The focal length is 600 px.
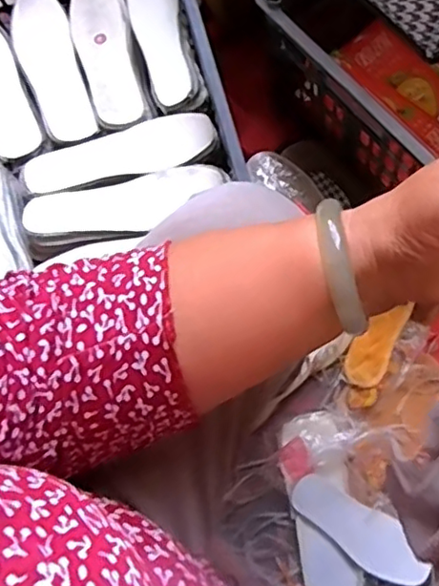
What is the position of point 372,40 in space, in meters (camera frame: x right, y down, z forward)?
(0.231, -0.383, 0.841)

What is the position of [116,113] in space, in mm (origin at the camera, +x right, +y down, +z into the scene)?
(-124, -220, 723)

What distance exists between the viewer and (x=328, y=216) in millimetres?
314

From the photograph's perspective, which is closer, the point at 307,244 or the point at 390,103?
the point at 307,244

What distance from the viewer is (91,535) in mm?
282

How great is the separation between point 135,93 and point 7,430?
52.9 centimetres

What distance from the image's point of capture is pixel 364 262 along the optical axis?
0.299 meters

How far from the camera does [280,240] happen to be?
0.314m

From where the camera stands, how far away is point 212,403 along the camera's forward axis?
13.94 inches

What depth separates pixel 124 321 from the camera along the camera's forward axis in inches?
12.81

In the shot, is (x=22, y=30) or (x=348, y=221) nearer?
(x=348, y=221)

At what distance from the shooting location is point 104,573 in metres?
0.271

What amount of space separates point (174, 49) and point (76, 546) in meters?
0.605

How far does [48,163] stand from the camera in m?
0.722

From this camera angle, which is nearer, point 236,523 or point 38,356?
point 38,356

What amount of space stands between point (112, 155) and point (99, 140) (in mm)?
24

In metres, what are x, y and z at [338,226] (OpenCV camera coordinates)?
(0.063, -0.036, 0.313)

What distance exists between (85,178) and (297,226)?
452 millimetres

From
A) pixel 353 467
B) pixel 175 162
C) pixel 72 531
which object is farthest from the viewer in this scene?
pixel 353 467

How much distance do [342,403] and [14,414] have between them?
56.2 centimetres

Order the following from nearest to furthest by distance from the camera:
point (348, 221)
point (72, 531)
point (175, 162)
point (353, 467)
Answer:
point (72, 531) < point (348, 221) < point (175, 162) < point (353, 467)

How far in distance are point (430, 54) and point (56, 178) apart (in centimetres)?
45.5

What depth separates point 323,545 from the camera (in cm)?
77.0
